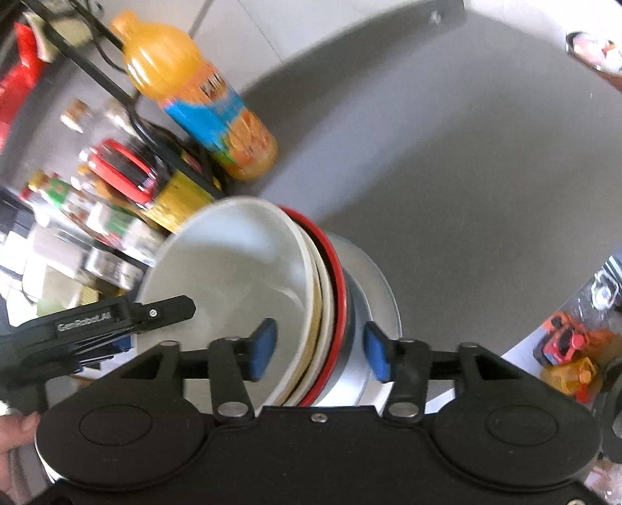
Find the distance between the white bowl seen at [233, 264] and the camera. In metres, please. 0.201 metres.
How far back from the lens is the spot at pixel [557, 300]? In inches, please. 7.6 inches.
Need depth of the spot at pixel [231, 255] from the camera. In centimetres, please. 19.9 centimetres.
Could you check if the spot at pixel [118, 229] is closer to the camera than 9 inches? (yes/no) No.
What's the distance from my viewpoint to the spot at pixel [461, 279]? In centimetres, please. 24.3 centimetres.
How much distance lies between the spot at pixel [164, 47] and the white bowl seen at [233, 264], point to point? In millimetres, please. 254 millimetres.
